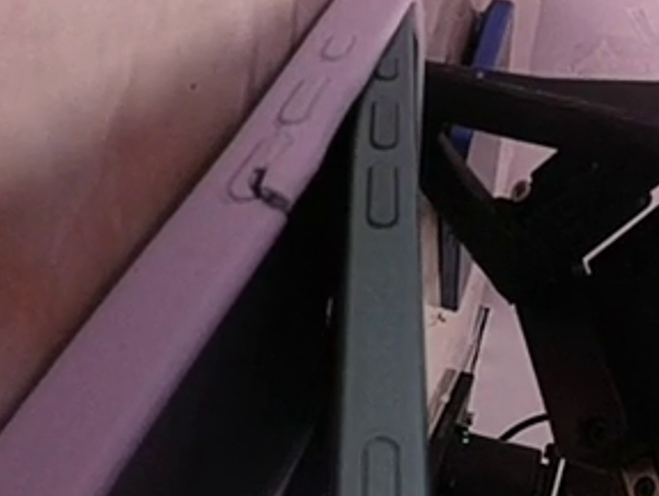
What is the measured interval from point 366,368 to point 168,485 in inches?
0.87

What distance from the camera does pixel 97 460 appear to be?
6.3 centimetres

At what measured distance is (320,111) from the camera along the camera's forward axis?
0.323 feet

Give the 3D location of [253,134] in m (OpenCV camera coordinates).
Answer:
(-0.009, -0.013, 0.095)

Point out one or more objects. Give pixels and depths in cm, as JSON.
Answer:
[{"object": "lavender phone case", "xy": [67, 455], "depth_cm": 6.3}]

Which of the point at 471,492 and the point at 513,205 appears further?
the point at 471,492

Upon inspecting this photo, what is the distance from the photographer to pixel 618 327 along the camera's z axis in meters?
0.187

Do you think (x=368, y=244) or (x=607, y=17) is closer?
(x=368, y=244)

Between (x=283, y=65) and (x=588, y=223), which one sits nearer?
(x=283, y=65)

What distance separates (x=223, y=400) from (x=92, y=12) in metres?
0.041

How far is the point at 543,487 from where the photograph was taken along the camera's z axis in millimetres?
457

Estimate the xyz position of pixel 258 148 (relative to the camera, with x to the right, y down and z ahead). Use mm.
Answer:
(-8, -11, 93)

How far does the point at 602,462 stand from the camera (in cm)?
17.5

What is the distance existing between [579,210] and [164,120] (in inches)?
5.15

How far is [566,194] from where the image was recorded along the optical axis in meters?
0.187

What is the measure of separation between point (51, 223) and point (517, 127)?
0.115 metres

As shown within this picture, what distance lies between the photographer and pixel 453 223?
0.617 ft

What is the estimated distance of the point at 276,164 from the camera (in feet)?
0.296
